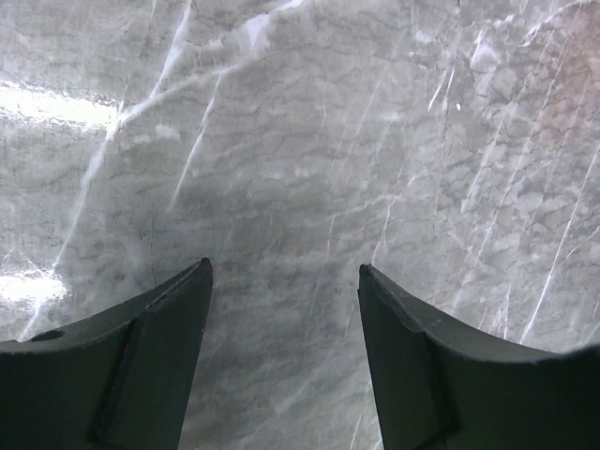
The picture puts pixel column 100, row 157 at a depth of 13.3 cm.
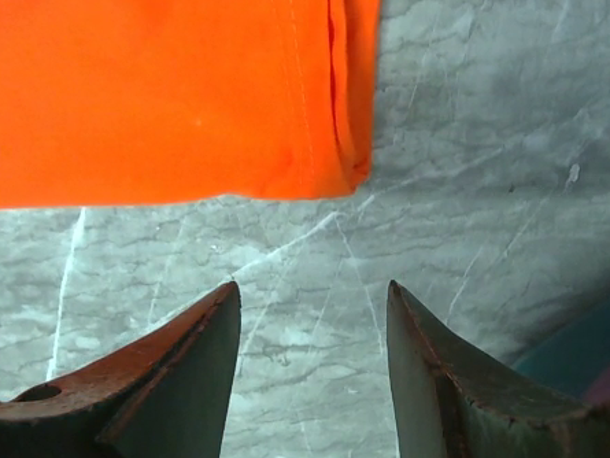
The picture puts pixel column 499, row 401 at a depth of 7.0 cm.
